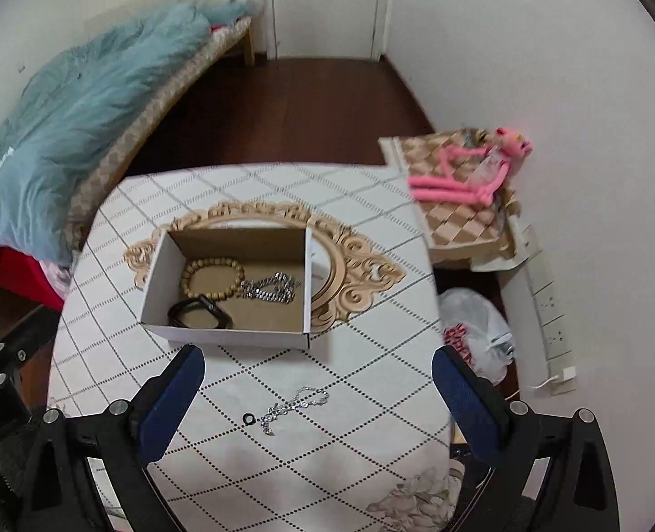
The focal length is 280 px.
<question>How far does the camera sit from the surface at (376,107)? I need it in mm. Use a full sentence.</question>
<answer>Measured from the camera, the surface at (376,107) is 1404 mm away.</answer>
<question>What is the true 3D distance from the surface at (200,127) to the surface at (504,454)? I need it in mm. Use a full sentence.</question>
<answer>The vector from the surface at (200,127) to the surface at (504,454) has a length of 1620 mm.</answer>
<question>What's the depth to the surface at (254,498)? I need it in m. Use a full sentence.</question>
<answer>The depth of the surface at (254,498) is 0.211 m.</answer>
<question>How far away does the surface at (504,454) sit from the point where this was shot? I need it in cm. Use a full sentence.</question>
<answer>The surface at (504,454) has a depth from the camera of 5.1 cm.</answer>
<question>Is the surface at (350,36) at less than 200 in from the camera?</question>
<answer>yes</answer>
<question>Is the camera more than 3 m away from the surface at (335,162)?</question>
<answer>no</answer>
